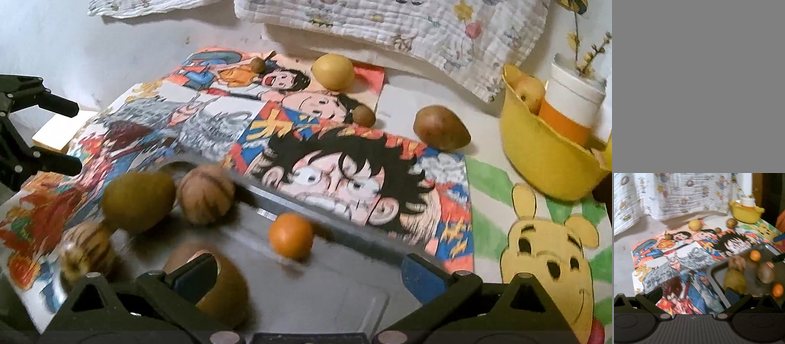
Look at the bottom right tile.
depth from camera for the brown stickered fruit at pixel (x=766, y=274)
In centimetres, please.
20.0 cm
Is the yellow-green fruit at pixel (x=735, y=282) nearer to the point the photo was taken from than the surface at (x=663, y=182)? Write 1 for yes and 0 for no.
1
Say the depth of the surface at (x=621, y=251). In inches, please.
13.4 in
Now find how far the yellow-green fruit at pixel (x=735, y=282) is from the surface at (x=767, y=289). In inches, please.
4.8 in
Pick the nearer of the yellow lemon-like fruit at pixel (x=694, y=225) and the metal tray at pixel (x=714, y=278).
the metal tray
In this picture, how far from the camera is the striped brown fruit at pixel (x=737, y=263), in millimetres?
232 mm
